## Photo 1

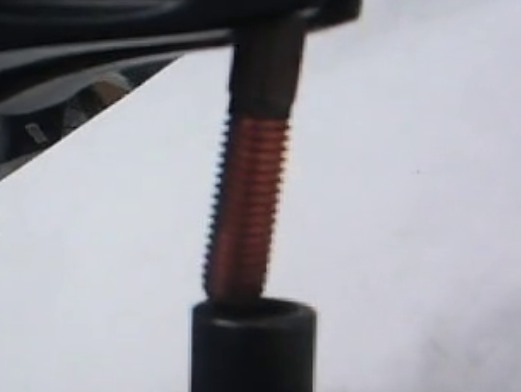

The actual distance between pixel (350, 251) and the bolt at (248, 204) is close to 400 mm.
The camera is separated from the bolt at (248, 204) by 113 mm.
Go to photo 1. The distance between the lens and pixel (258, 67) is 109 mm.
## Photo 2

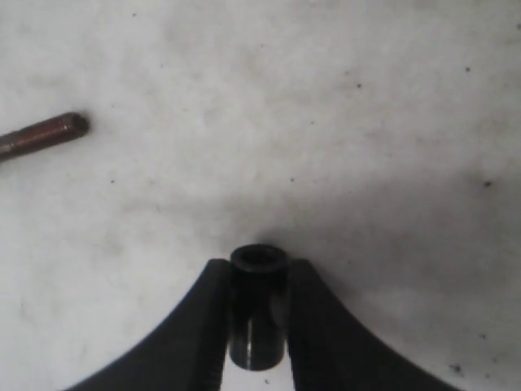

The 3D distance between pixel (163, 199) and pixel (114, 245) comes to 32 mm.
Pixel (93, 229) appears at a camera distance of 151 mm.
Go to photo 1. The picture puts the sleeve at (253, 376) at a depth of 109 mm.
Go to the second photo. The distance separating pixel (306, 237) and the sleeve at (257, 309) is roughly 25 mm.
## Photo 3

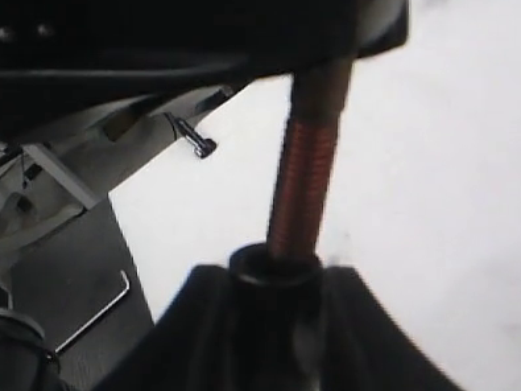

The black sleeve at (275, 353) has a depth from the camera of 109 mm.
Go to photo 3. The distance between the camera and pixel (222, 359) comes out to 108 mm.
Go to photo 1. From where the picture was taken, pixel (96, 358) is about 525 mm away.
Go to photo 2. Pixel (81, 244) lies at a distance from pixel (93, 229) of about 10 mm.
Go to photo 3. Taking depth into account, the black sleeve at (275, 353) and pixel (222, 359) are 9 mm apart.
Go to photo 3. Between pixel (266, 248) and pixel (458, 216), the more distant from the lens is pixel (458, 216).
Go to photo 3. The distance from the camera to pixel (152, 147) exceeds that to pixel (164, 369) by 2180 mm.
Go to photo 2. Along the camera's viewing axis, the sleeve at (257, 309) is 105 mm out.
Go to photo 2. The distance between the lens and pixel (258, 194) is 119 mm.
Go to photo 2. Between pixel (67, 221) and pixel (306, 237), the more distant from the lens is pixel (67, 221).
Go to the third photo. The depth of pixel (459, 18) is 578 mm.
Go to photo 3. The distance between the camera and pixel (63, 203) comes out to 2310 mm.
